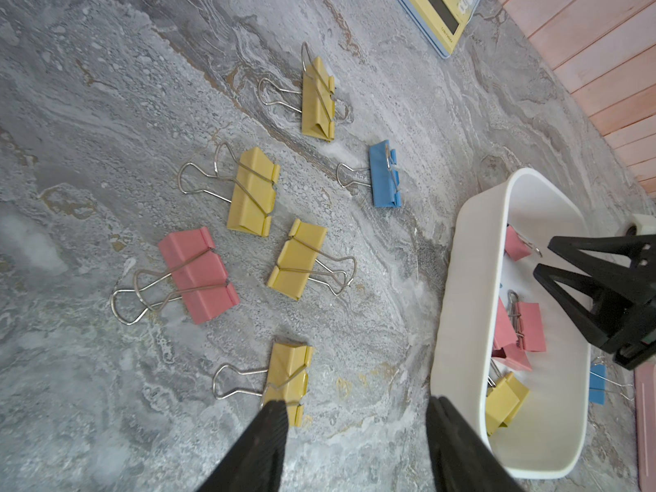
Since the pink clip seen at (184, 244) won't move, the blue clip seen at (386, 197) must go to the left in the image to meet it.
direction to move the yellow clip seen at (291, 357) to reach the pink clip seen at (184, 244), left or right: left
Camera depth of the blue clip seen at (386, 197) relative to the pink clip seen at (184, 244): farther.
